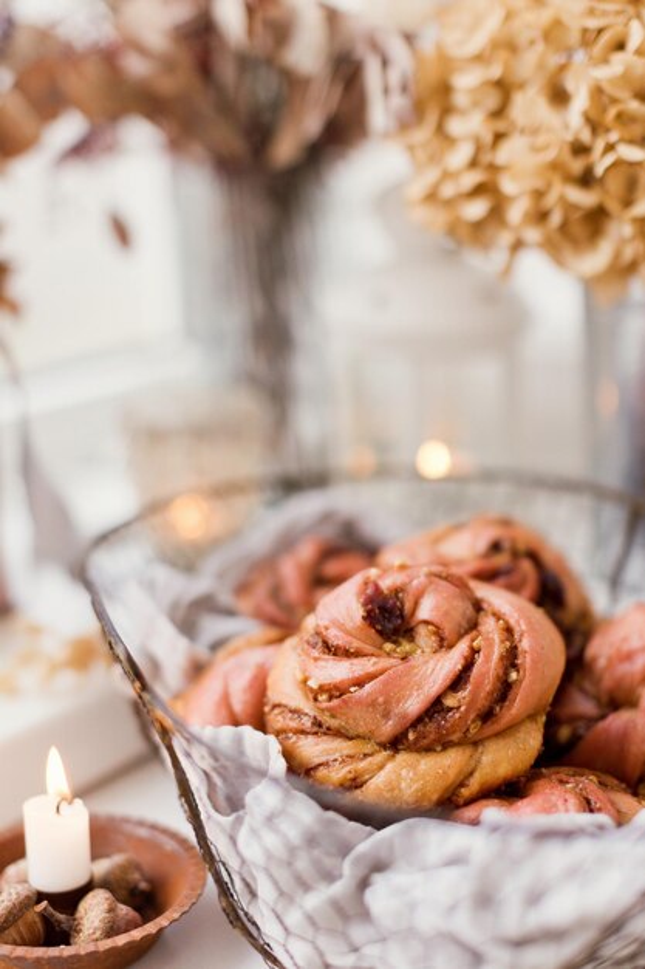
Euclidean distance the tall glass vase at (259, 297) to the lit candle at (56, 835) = 54.6 cm
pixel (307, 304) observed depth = 112.4 cm
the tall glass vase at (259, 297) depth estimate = 111.8 cm
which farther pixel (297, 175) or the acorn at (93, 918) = pixel (297, 175)
